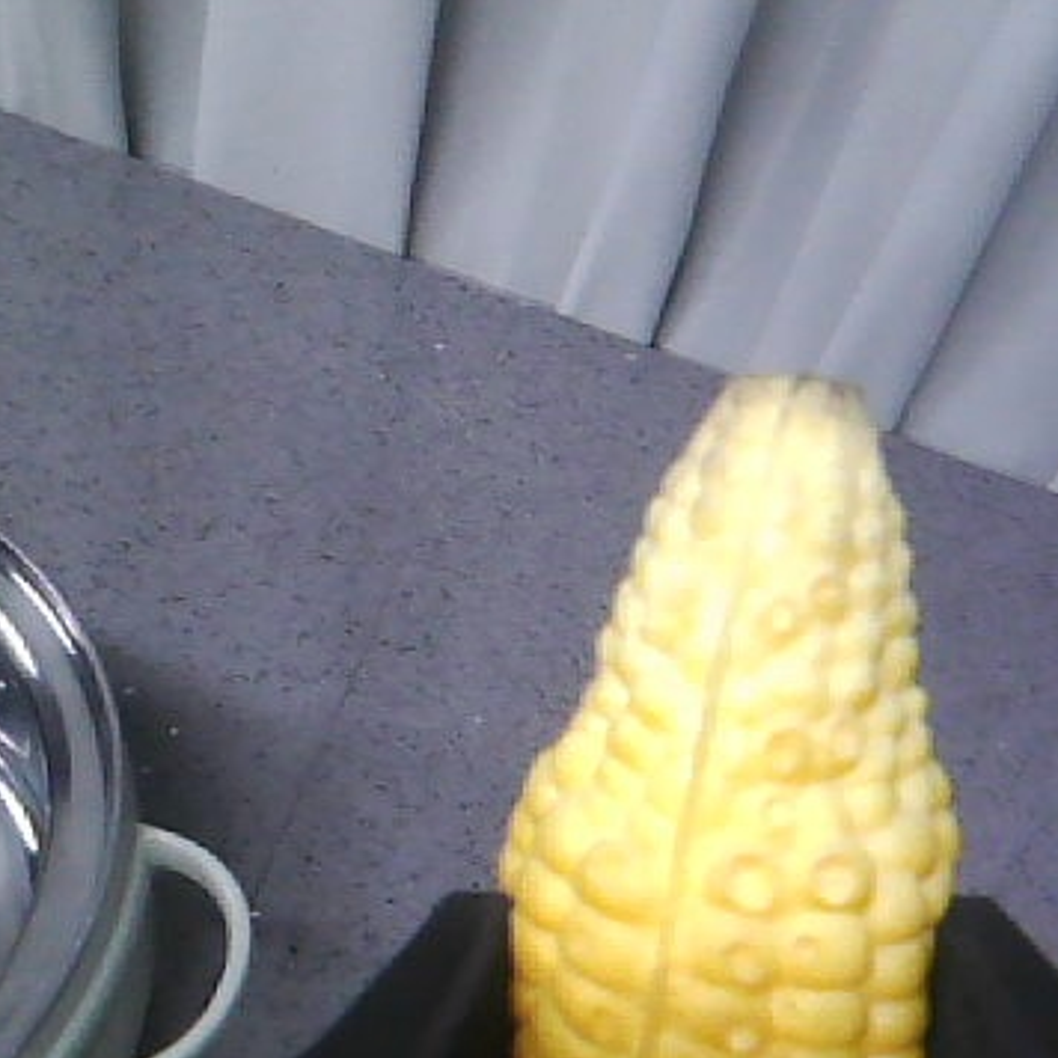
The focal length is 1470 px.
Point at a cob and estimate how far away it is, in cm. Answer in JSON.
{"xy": [729, 863], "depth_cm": 10.6}
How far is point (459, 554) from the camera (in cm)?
59.3
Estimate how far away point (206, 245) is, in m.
0.645
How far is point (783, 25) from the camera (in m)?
0.580
